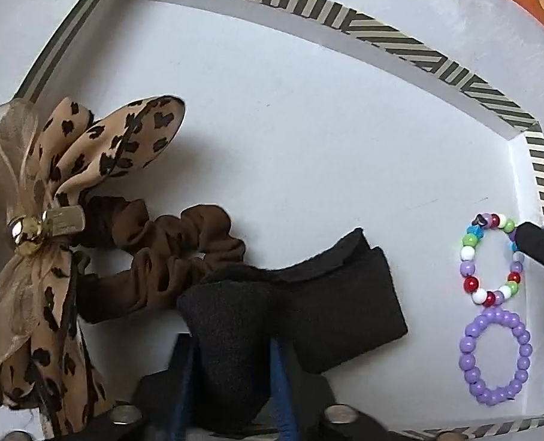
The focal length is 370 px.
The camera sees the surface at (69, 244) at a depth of 4 inches.
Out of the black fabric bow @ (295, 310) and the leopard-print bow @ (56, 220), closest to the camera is the leopard-print bow.
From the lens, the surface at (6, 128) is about 4 inches away.
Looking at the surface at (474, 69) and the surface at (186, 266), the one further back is the surface at (474, 69).
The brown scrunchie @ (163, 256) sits 5 inches from the camera.
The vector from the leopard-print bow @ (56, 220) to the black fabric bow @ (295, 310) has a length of 4 inches.
